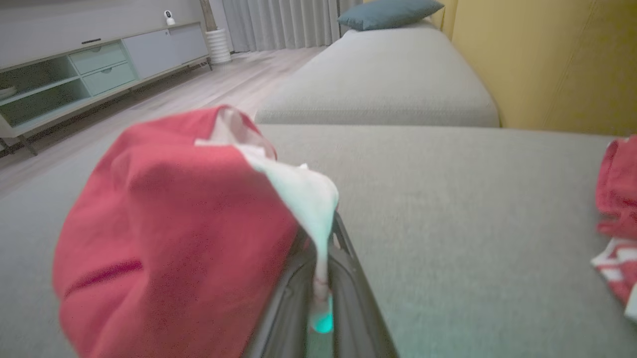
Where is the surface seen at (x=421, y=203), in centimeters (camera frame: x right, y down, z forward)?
(8.5, 0.4, 20.2)

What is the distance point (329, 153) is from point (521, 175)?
189mm

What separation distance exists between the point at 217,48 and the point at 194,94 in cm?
130.3

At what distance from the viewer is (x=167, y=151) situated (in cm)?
8.2

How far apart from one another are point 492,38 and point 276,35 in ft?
11.768

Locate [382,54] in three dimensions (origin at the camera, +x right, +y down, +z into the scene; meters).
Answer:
(0.198, -0.449, 0.753)

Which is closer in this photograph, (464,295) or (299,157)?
(464,295)

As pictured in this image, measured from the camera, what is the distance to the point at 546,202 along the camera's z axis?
7.46 inches

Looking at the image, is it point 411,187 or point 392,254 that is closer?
point 392,254

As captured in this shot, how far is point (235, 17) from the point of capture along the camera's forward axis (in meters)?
3.430

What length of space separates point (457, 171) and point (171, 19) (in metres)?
3.512

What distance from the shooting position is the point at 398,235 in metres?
0.180

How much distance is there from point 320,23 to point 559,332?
3.903 metres

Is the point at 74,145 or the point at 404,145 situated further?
the point at 74,145

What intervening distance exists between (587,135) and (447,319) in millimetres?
345

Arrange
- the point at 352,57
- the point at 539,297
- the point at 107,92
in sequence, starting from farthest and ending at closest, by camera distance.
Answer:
the point at 107,92 > the point at 352,57 > the point at 539,297

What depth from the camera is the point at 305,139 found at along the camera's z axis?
33.1 centimetres

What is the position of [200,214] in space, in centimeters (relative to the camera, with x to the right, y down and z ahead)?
(-4.1, 0.5, 8.4)

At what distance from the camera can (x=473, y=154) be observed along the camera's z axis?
257 millimetres

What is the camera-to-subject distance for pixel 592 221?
0.559 ft

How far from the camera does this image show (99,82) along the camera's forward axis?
5.840 feet

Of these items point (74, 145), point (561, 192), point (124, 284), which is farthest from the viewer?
point (74, 145)

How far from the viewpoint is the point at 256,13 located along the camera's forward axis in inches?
131.43
